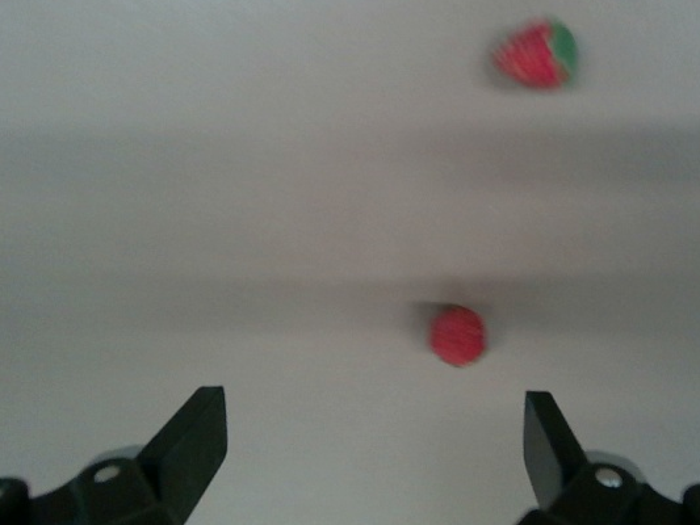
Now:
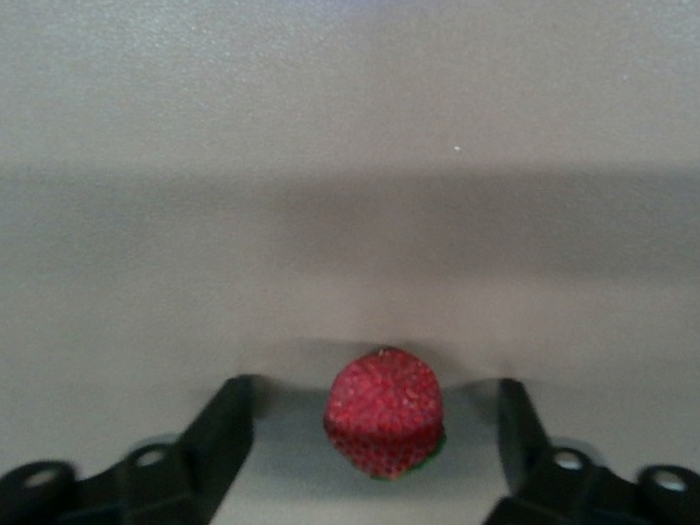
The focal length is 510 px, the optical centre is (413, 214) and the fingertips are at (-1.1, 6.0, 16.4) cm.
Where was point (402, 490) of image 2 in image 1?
[466, 374]
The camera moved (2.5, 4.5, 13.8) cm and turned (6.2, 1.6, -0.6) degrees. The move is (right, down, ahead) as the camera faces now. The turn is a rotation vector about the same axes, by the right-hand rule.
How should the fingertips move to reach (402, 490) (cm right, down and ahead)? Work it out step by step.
In image 1: (466, 374)
Lens distortion: small
Without the rotation = (466, 374) rotated by (-6.2, -1.6, 0.6) degrees = (451, 437)
Disparity in y = 437 - 490 = -53 px
Pixels from centre = 437 - 214 = 223 px
Depth = (focal length * move down - pixels from centre * move ahead) / disparity = (510 * 4.5 - 223 * 13.8) / (-53) = (2295 - 3077.4) / (-53) = -782.4 / (-53) = 14.8 cm
Right of the camera = (x - centre x) * depth / focal length = (402 - 413) * 14.8 / 510 = -0.3 cm
Down from the camera = (y - centre y) * depth / focal length = (490 - 214) * 14.8 / 510 = 8.0 cm
Offset = (right, down, depth) - fingertips = (-0.3, 8.0, 14.8) - (-1.1, 6.0, 16.4) = (0.8, 2.0, -1.6) cm
Is that point where the fingertips would close? no
